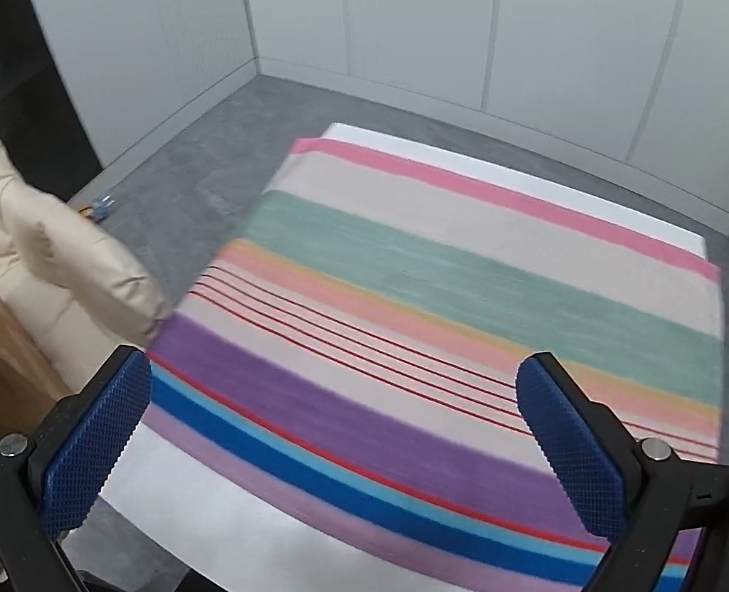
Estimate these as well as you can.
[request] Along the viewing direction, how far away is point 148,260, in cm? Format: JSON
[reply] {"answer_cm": 104.3}
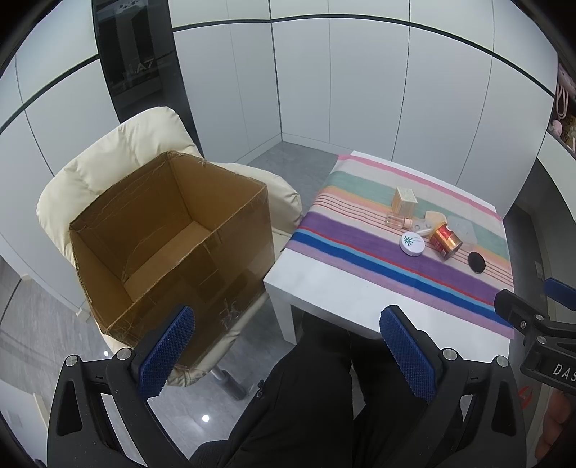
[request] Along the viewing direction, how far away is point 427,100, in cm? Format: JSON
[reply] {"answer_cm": 84.9}
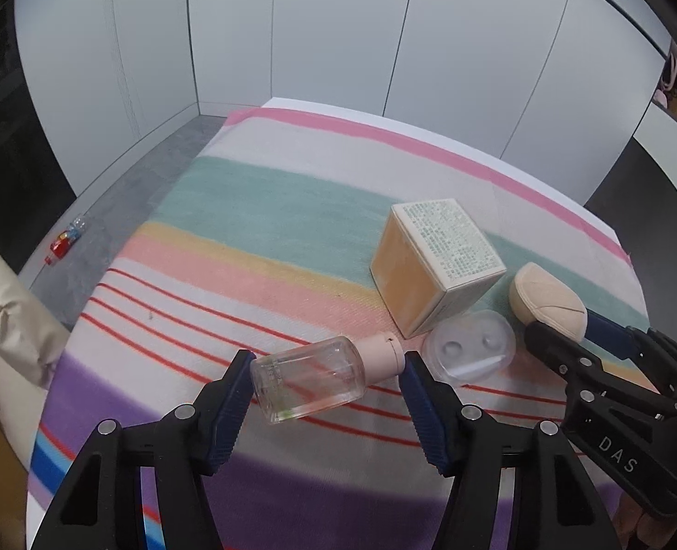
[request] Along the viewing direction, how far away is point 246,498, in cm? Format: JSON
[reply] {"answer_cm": 9.4}
